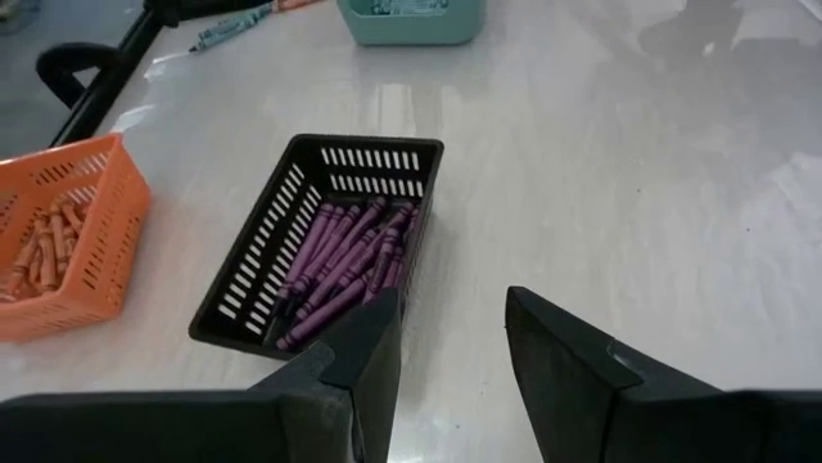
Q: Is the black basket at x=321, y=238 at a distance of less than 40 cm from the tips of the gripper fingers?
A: yes
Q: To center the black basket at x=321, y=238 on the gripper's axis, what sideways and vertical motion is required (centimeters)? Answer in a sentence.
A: The sideways and vertical offset from the gripper's axis to the black basket at x=321, y=238 is 7.9 cm to the left and 5.1 cm down.
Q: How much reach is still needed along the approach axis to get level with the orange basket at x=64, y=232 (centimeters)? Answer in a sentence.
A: The axial distance from the jaws to the orange basket at x=64, y=232 is 22.1 cm.
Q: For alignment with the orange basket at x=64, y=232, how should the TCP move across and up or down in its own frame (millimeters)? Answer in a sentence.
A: Aligning the claw with the orange basket at x=64, y=232 in gripper coordinates takes 299 mm to the left and 58 mm down.
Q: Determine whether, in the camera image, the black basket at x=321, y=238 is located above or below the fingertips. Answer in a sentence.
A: In the camera image, the black basket at x=321, y=238 is above the fingertips.
